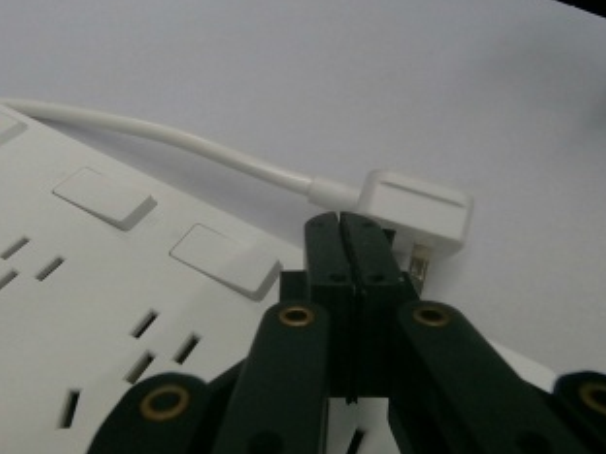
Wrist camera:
Distance of the plug at column 418, row 212 from the lens? 13.0 cm
Which of the spot at column 208, row 86 or the spot at column 257, row 350 is the shorter distance from the camera? The spot at column 257, row 350
Is the spot at column 366, row 220 further away from the camera than the spot at column 210, row 109? No
